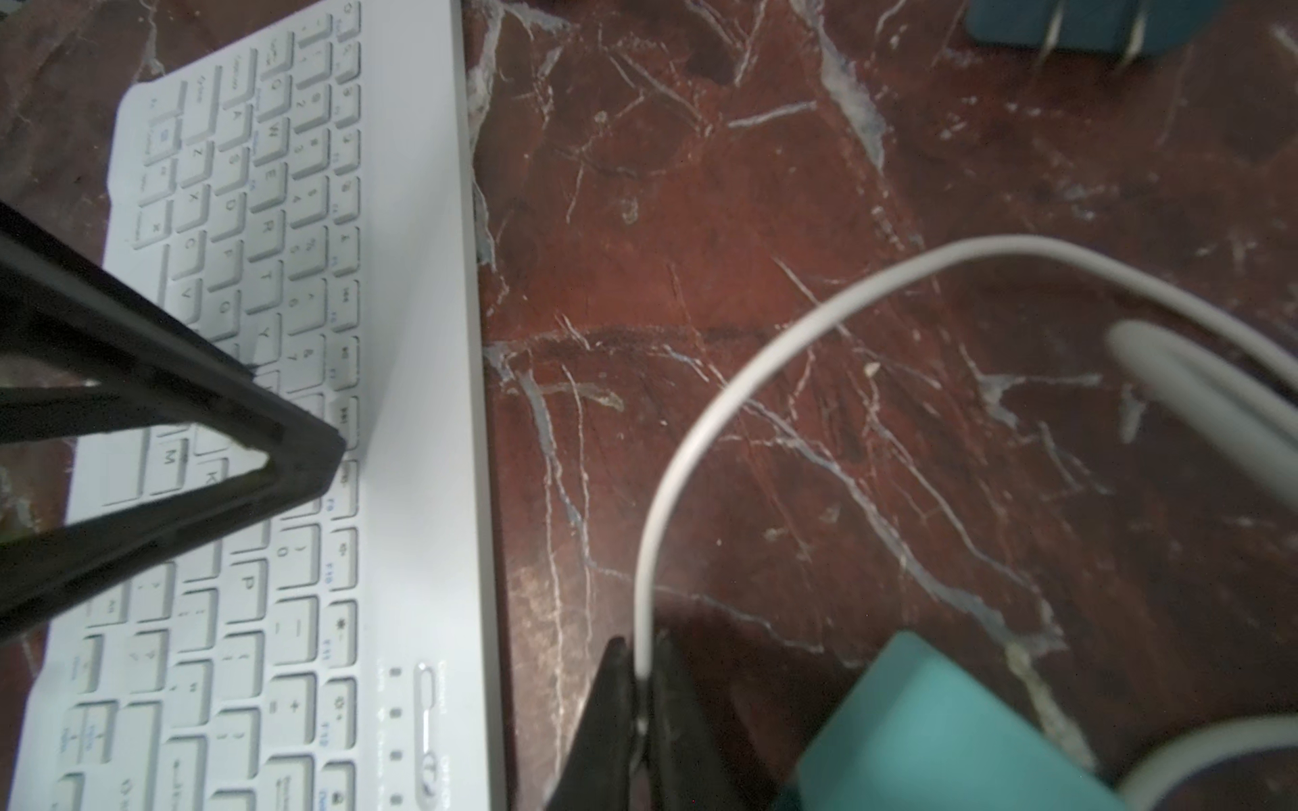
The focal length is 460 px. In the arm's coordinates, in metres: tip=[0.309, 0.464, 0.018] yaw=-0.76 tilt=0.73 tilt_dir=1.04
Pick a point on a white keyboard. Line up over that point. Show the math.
White keyboard: pixel (281, 674)
Where the gripper would land: (640, 659)
Offset right in the image ≈ -0.094 m
Offset up in the image ≈ -0.010 m
Image right, in the arm's axes = (cos(yaw), sin(yaw)) = (cos(-0.76), sin(-0.76)) = (0.725, -0.689)
Image up, in the arm's axes = (-sin(yaw), cos(yaw)) = (0.689, 0.725)
Move = offset right × image right + offset up × image up = -0.094 × (0.725, -0.689) + (-0.010) × (0.689, 0.725) = (-0.075, 0.058) m
Target = tip + move = (0.309, 0.464) + (-0.075, 0.058) = (0.234, 0.522) m
Distance to move = √((-0.075)² + 0.058²) = 0.095 m
Already lined up (within 0.02 m)? 0.095 ≥ 0.02, so no
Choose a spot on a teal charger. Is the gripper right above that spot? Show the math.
Teal charger: pixel (921, 745)
Where the gripper would land: (640, 659)
Offset right in the image ≈ 0.046 m
Offset up in the image ≈ -0.002 m
Image right, in the arm's axes = (cos(yaw), sin(yaw)) = (cos(-0.76), sin(-0.76)) = (0.725, -0.689)
Image up, in the arm's axes = (-sin(yaw), cos(yaw)) = (0.689, 0.725)
Move = offset right × image right + offset up × image up = 0.046 × (0.725, -0.689) + (-0.002) × (0.689, 0.725) = (0.032, -0.033) m
Target = tip + move = (0.309, 0.464) + (0.032, -0.033) = (0.341, 0.431) m
Distance to move = √(0.032² + (-0.033)²) = 0.046 m
Lined up (within 0.02 m)? 0.046 ≥ 0.02, so no
